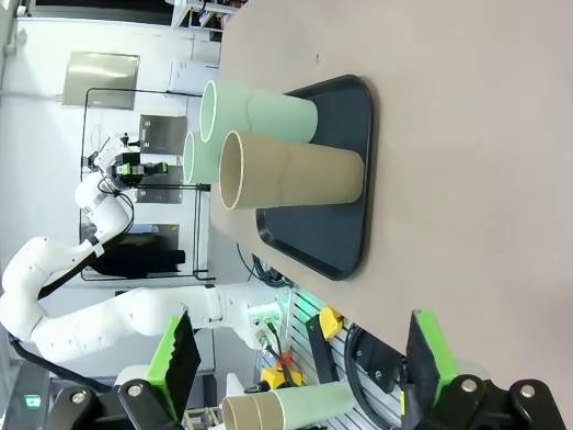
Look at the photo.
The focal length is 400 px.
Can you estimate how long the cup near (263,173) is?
The actual length of the cup near (263,173) is close to 16.9 centimeters.

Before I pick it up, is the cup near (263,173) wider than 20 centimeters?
no

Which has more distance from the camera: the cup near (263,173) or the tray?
Comparing the cup near (263,173) and the tray, the more distant object is the tray.

